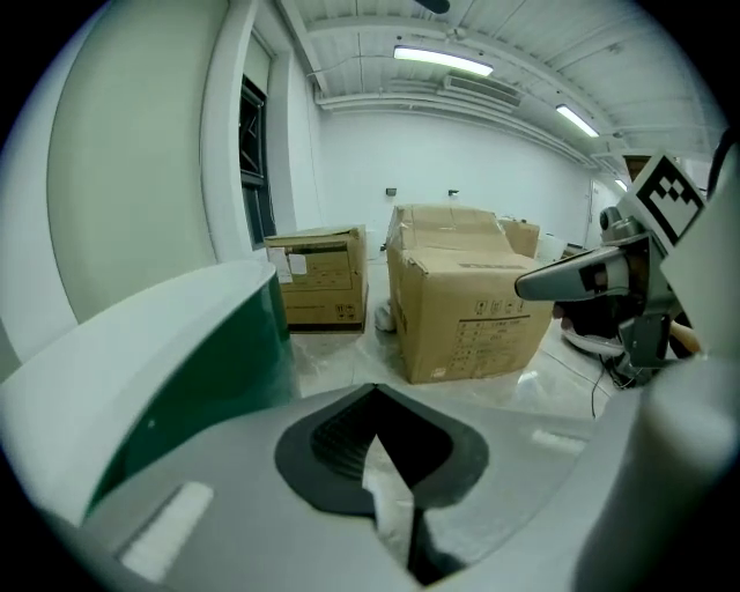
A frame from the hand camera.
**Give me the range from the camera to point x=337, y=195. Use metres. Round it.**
2.5

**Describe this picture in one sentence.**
A fisheye view from a gripper shows a white-walled room with cardboard boxes on the floor, a white and green curved object on the left, and robotic equipment on the right.

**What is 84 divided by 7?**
It's 12.

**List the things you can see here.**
Cardboard boxes, ceiling lights, a window, pipes, a black and white marker, robotic equipment, and a curved white and green object.

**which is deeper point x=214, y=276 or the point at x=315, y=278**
point at x=315, y=278

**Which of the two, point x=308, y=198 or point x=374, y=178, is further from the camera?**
point x=374, y=178

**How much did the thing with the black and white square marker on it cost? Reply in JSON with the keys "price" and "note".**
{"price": null, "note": "The photo doesn't show what it cost, so I can't tell."}

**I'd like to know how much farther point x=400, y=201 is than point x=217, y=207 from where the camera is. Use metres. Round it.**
1.9

